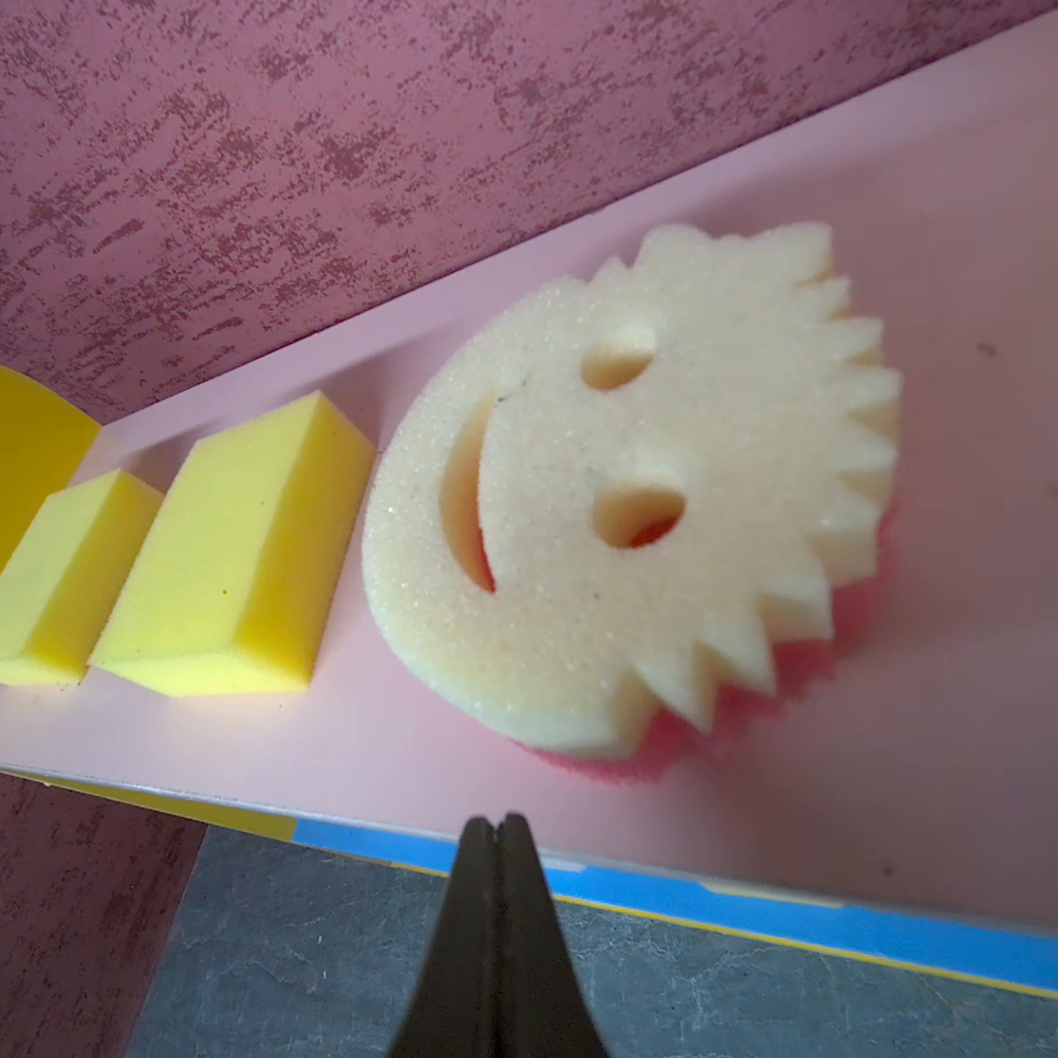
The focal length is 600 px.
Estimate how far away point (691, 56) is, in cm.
27.4
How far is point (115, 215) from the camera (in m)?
0.413
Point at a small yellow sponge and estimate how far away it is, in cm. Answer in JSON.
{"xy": [217, 622], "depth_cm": 16.4}
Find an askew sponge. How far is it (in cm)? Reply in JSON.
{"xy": [629, 504], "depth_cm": 10.8}
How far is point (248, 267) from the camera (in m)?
0.429
